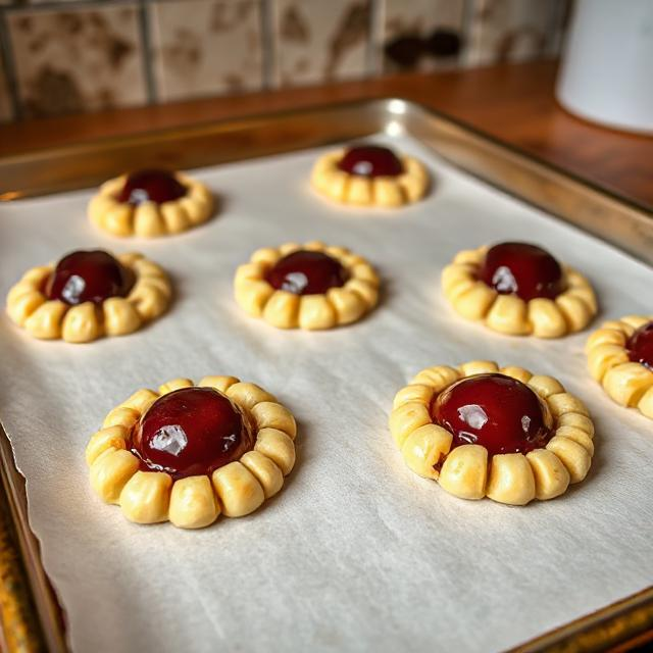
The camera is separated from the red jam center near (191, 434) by 38 centimeters.
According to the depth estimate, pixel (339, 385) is 44 centimeters from the camera.
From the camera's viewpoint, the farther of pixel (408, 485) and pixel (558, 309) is pixel (558, 309).
